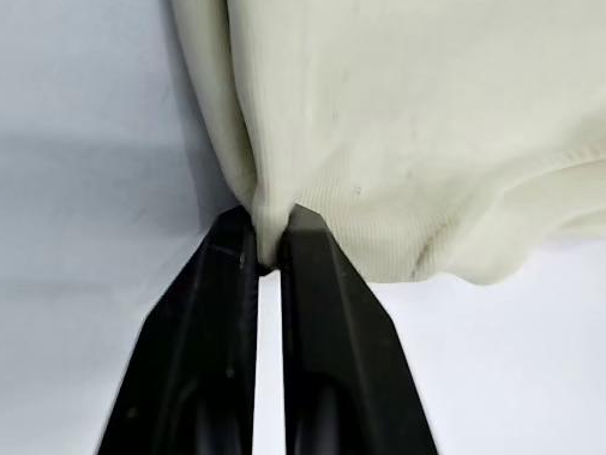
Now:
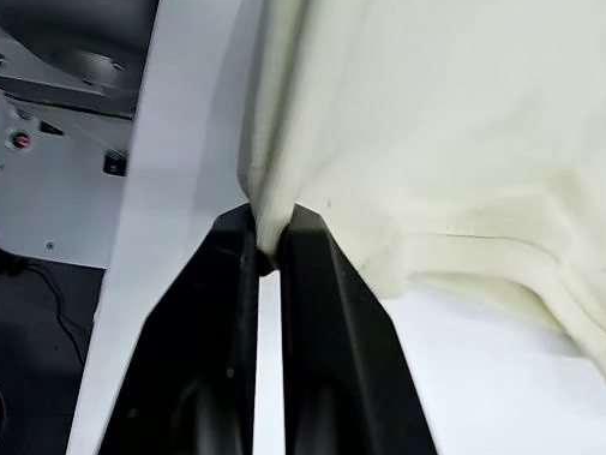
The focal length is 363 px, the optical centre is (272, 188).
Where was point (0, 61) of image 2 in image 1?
out of view
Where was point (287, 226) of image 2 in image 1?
on the gripper
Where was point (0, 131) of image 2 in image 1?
out of view
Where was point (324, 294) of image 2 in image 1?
on the gripper
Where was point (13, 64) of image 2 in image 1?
out of view
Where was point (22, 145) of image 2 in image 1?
out of view
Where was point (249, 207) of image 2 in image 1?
on the gripper
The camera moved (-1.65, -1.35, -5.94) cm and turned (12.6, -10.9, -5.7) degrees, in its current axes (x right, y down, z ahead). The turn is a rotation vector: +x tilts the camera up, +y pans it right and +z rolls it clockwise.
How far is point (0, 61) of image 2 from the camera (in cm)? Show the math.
In image 1: out of view, so can't triangulate
Depth ≈ 26.1 cm
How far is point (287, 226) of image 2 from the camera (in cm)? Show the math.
In image 1: it moves with the camera, so can't triangulate
Depth ≈ 7.7 cm
